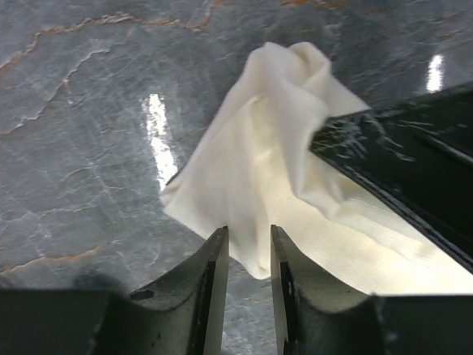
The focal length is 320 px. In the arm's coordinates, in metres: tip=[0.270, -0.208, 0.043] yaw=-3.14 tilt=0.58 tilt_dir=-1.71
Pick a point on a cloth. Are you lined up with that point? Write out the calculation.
Cloth: pixel (252, 176)
Spot straight below the gripper: (245, 218)
Error right in the picture ≈ 0.004 m
Error up in the picture ≈ 0.023 m
Picture right, in the arm's axes = (cos(yaw), sin(yaw)) = (cos(-3.14), sin(-3.14)) = (-1.000, -0.002)
Picture up, in the arm's axes = (-sin(yaw), cos(yaw)) = (0.002, -1.000)
Move = error right × picture right + error up × picture up = 0.004 × (-1.000, -0.002) + 0.023 × (0.002, -1.000) = (-0.004, -0.023) m
New position = tip + move = (0.270, -0.208) + (-0.004, -0.023) = (0.266, -0.231) m
Distance to move = √((-0.004)² + (-0.023)²) = 0.023 m
Lined up (within 0.02 m)? 0.023 ≥ 0.02, so no
